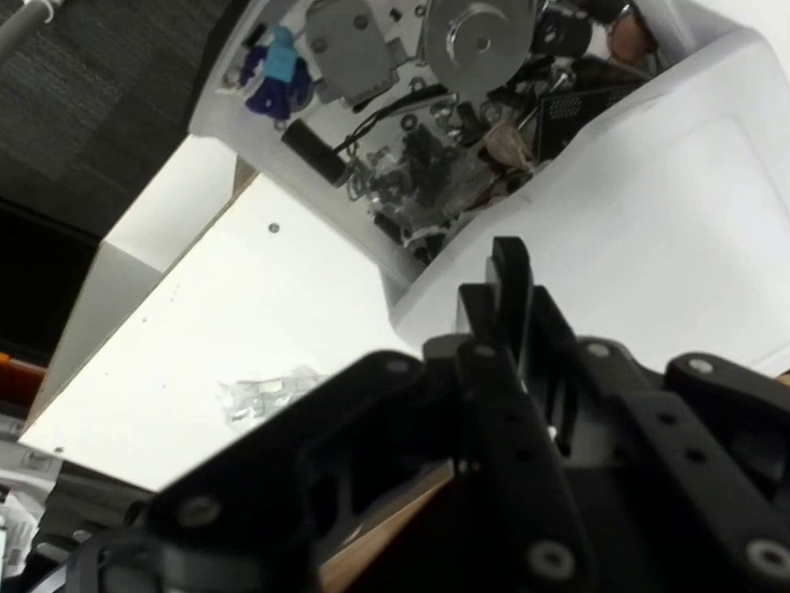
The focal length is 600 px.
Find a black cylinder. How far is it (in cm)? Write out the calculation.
Position in the image: (301, 138)
Endpoints: (288, 127), (346, 179)
Apparent size = sqrt((346 - 288)**2 + (179 - 127)**2) = 78 px
Real size ~ 3.4 cm
Distance = focal length * real size / apparent size = 600 * 3.4 / 78 = 26.2 cm
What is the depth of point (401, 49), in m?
0.238
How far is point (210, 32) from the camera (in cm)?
107.8
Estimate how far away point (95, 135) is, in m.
1.168
